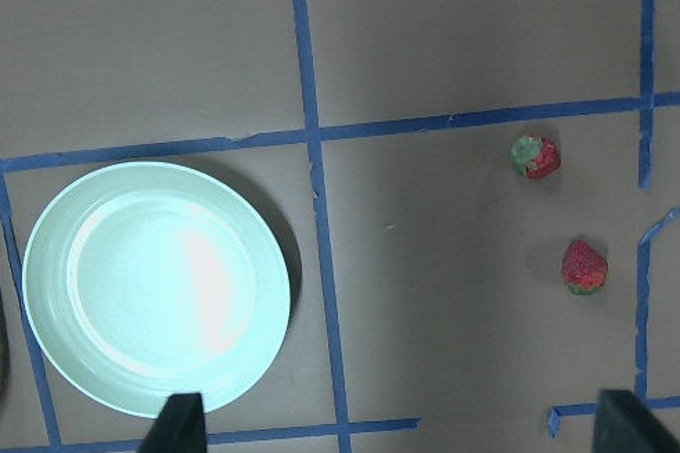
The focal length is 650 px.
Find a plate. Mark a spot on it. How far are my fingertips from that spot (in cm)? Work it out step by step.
Where the fingertips would meet: at (398, 409), depth ≈ 15.9 cm
Plate: at (157, 287), depth ≈ 49.2 cm
Ahead = object depth - fingertip depth = 49.2 - 15.9 = 33.3 cm
Right of the fingertips ≈ -15.9 cm
Down from the fingertips ≈ -1.2 cm
Distance = √(ahead² + right² + down²) = √(33.3² + (-15.9)² + (-1.2)²) = 36.9 cm
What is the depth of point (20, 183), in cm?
48.2
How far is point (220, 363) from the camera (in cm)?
50.2
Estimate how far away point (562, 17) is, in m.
0.447
